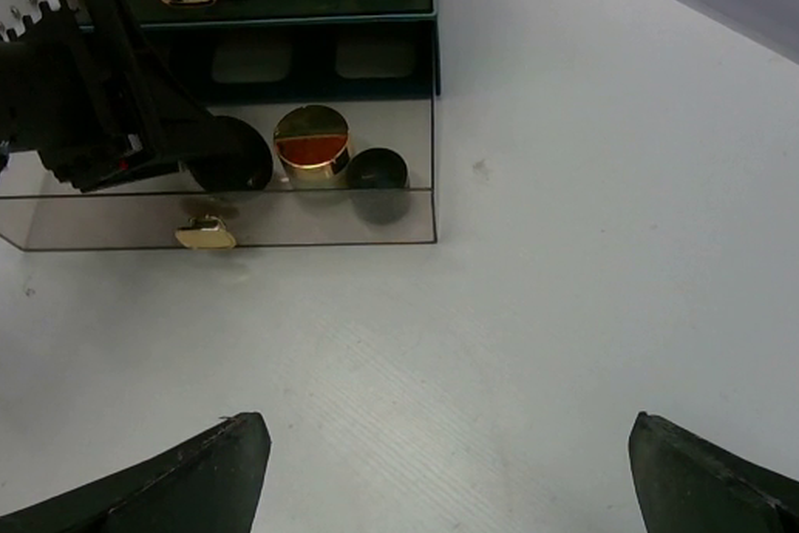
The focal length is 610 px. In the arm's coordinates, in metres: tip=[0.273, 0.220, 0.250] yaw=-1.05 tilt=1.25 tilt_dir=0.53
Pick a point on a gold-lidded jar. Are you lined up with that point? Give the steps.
Gold-lidded jar: at (314, 133)
Spot straight below the gripper: (458, 530)
Error right in the picture ~ -0.101 m
Error up in the picture ~ 0.269 m
Picture right, in the arm's axes = (cos(yaw), sin(yaw)) = (cos(-1.05), sin(-1.05)) = (0.498, -0.867)
Picture up, in the arm's axes = (-sin(yaw), cos(yaw)) = (0.867, 0.498)
Move = error right * picture right + error up * picture up = -0.101 * (0.498, -0.867) + 0.269 * (0.867, 0.498) = (0.183, 0.222) m
Target = tip + move = (0.273, 0.220) + (0.183, 0.222) = (0.456, 0.442) m
Distance to move = sqrt(0.183**2 + 0.222**2) = 0.288 m
Lined up (within 0.02 m)? 0.288 >= 0.02, so no
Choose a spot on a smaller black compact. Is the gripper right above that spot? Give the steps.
Smaller black compact: at (379, 172)
Spot straight below the gripper: (458, 530)
Error right in the picture ~ -0.055 m
Error up in the picture ~ 0.244 m
Picture right, in the arm's axes = (cos(yaw), sin(yaw)) = (cos(-1.05), sin(-1.05)) = (0.498, -0.867)
Picture up, in the arm's axes = (-sin(yaw), cos(yaw)) = (0.867, 0.498)
Move = error right * picture right + error up * picture up = -0.055 * (0.498, -0.867) + 0.244 * (0.867, 0.498) = (0.184, 0.169) m
Target = tip + move = (0.273, 0.220) + (0.184, 0.169) = (0.457, 0.389) m
Distance to move = sqrt(0.184**2 + 0.169**2) = 0.250 m
Lined up (within 0.02 m)? 0.250 >= 0.02, so no
